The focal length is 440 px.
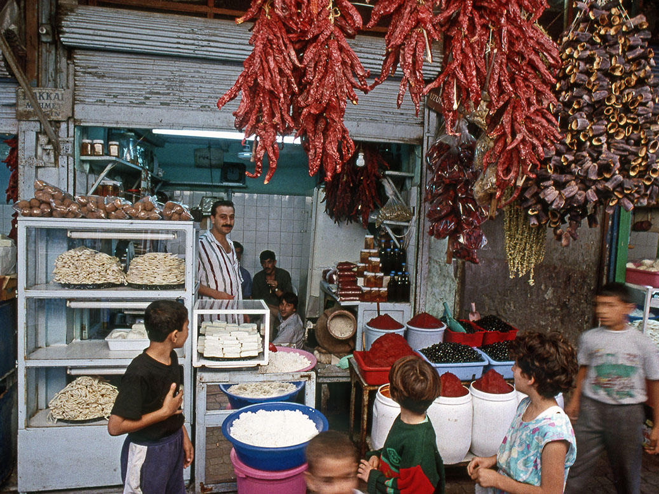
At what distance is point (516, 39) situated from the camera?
7.04ft

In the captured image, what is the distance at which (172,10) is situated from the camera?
14.4 ft

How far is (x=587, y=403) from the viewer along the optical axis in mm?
2963

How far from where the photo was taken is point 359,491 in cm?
201

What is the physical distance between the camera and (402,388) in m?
2.18

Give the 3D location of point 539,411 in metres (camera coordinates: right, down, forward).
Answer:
(0.99, 0.77, 2.09)

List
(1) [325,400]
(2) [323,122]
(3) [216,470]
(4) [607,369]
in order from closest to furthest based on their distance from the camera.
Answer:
1. (2) [323,122]
2. (4) [607,369]
3. (3) [216,470]
4. (1) [325,400]

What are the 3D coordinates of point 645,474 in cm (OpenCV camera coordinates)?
(285, 205, 403)

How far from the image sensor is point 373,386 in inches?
148

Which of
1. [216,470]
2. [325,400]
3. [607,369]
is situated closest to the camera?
[607,369]

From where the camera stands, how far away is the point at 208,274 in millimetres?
4325

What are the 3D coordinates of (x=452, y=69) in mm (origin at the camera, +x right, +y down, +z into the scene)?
(582, -843, 2108)

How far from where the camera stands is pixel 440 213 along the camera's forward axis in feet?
13.3

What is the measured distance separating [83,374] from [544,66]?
393 cm

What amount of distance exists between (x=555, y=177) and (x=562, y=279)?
8.40 feet

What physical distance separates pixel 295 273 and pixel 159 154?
3.20 meters

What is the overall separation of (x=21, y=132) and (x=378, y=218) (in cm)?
371

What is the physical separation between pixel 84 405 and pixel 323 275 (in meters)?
3.55

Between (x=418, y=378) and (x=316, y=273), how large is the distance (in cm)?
450

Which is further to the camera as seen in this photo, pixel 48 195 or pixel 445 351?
pixel 445 351

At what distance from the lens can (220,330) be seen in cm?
353

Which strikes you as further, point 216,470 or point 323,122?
point 216,470
